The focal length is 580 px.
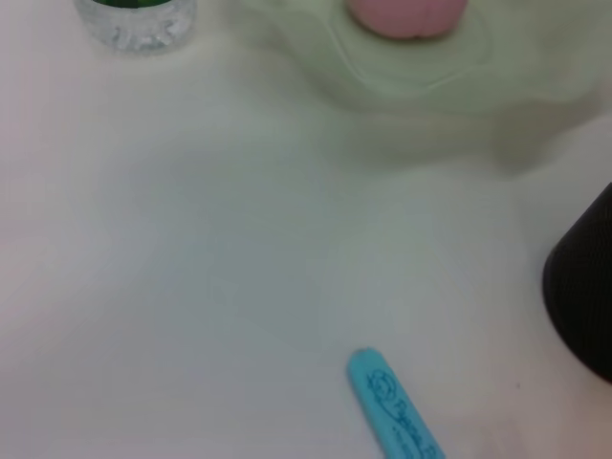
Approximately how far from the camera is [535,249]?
0.819 feet

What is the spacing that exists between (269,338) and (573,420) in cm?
11.3

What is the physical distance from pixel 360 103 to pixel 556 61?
0.10 meters

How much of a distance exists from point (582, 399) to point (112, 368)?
0.17 meters

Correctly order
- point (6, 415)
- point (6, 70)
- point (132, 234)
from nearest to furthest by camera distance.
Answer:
point (6, 415)
point (132, 234)
point (6, 70)

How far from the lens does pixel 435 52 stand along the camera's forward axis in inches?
12.13

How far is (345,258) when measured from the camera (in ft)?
0.78

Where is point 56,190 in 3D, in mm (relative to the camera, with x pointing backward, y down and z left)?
(-239, -16, 105)

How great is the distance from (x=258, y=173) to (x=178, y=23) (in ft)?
0.29

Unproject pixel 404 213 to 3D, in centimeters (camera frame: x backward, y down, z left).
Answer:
(-25.3, -0.7, -4.0)

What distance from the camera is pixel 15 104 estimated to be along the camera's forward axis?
0.26 metres

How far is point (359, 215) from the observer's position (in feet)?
0.82

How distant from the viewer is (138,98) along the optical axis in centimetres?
27.3

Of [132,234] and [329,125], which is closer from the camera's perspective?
[132,234]

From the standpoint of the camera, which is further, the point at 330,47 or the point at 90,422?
the point at 330,47

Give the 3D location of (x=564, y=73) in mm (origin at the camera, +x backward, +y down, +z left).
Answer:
(-284, -77, -122)

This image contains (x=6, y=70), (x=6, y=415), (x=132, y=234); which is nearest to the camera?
(x=6, y=415)

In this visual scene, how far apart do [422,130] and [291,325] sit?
0.403 ft

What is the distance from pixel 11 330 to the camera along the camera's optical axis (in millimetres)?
205

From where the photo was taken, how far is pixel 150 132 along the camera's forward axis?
26.2 cm

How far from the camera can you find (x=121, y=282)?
220mm

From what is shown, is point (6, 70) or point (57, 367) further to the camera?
point (6, 70)

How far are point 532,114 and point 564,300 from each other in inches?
4.48
